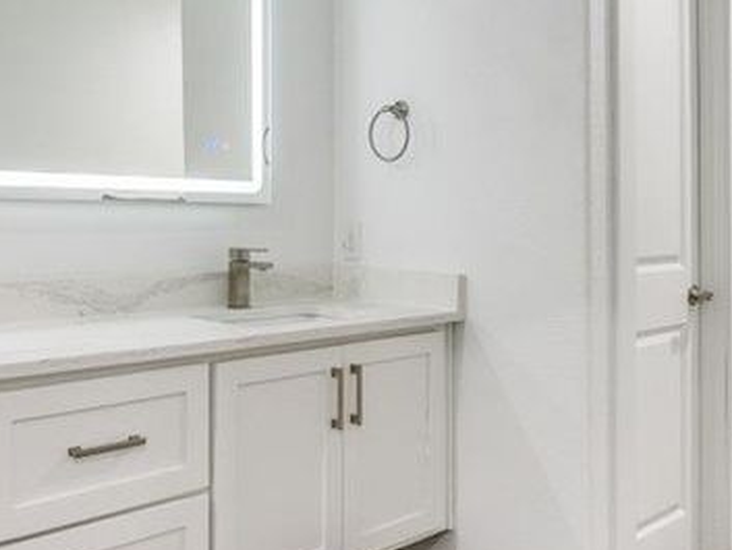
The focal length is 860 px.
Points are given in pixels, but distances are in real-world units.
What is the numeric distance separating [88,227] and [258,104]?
660mm

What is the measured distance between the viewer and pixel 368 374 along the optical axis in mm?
2325

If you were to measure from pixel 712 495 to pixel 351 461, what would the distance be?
1.29 m

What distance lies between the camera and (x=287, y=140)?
2.71 metres

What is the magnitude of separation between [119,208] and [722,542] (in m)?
2.14

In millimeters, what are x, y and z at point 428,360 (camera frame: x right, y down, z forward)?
(180, 234, 2477)

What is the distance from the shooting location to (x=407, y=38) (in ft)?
8.45

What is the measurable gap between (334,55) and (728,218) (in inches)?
54.5

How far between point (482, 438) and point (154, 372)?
3.37 feet

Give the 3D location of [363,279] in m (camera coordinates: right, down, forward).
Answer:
(0.00, 0.01, 2.77)

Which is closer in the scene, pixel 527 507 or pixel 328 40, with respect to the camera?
pixel 527 507

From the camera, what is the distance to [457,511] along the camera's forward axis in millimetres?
2553

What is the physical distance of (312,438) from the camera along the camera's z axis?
86.2 inches

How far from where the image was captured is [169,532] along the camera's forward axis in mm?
1912

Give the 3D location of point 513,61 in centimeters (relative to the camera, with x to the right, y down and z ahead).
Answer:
(40, -59, 230)

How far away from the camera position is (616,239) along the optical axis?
2257 mm

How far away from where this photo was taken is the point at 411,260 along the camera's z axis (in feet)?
8.59

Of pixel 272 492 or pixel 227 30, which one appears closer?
pixel 272 492

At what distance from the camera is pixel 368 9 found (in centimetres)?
269

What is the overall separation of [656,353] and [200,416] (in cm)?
143

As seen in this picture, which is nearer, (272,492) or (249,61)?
(272,492)
